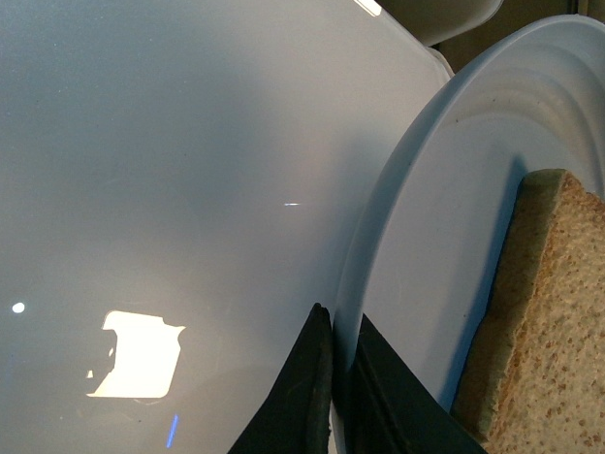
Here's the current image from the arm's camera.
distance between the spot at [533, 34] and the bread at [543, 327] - 0.096 metres
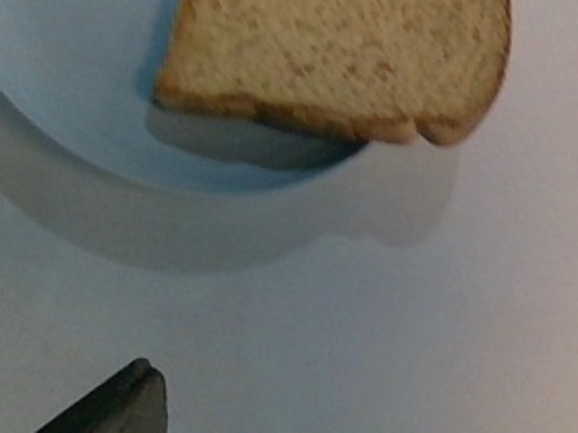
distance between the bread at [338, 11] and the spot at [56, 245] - 0.145 metres
